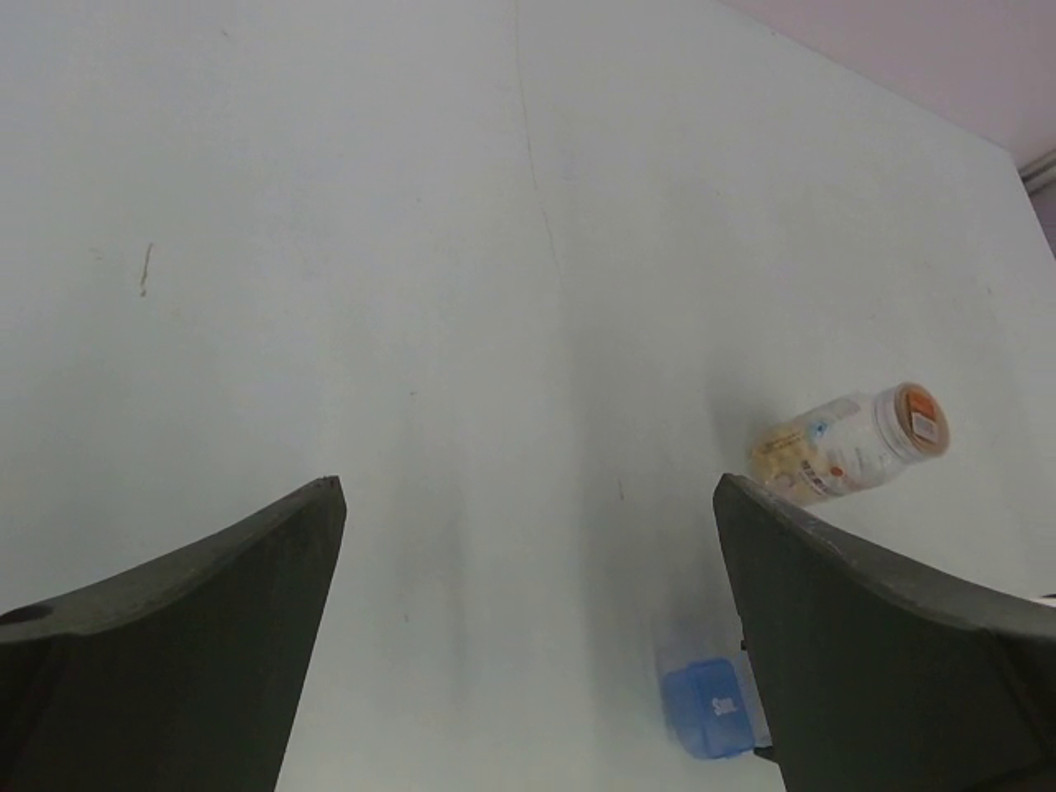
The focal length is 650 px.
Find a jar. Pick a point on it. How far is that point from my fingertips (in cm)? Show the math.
Where the fingertips would meet: at (525, 478), depth ≈ 14.9 cm
Jar: at (852, 444), depth ≈ 32.9 cm
Ahead = object depth − fingertip depth = 32.9 − 14.9 = 18.0 cm
Right of the fingertips ≈ 16.6 cm
Down from the fingertips ≈ 0.5 cm
Straight-line distance = √(ahead² + right² + down²) = √(18.0² + 16.6² + 0.5²) = 24.5 cm
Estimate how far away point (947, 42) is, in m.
0.618
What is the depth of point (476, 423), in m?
0.308
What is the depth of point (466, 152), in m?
0.370
